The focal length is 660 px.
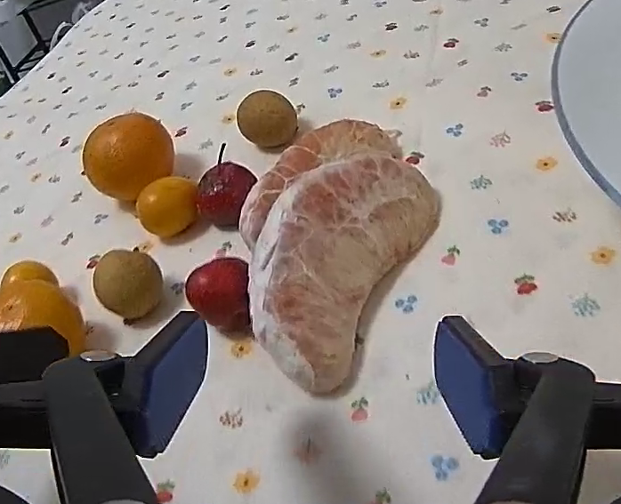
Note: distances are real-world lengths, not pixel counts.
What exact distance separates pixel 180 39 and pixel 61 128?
4.05 inches

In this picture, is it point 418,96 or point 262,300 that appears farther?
point 418,96

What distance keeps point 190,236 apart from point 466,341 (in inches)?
6.80

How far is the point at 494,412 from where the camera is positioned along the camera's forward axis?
0.100 meters

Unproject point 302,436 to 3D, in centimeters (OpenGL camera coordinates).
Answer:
(-0.2, -5.3, -18.6)

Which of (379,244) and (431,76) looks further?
(431,76)

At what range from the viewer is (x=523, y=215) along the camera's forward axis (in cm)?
21.6

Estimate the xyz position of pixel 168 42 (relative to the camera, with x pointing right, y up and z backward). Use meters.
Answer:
(-0.097, 0.141, -0.428)

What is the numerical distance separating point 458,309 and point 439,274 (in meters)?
0.017

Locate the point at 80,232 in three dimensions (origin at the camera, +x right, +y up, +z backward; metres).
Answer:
(-0.107, 0.007, -0.296)

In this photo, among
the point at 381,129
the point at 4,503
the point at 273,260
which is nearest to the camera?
the point at 4,503

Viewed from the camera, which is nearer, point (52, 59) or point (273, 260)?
point (273, 260)

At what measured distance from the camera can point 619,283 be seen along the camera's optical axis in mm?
183

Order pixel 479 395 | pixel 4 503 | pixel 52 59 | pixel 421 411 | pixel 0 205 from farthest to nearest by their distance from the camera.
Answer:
pixel 52 59 → pixel 0 205 → pixel 421 411 → pixel 479 395 → pixel 4 503

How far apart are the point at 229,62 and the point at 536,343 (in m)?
0.260

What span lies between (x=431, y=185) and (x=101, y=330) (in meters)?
0.135

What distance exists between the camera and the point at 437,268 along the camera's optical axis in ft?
0.700

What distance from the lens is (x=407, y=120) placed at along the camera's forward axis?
0.900ft

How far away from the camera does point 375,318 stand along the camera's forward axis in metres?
0.208

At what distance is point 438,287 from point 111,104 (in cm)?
25.9

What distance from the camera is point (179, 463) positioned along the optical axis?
0.629 feet

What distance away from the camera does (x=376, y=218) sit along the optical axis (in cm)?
21.6

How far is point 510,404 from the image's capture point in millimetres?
99
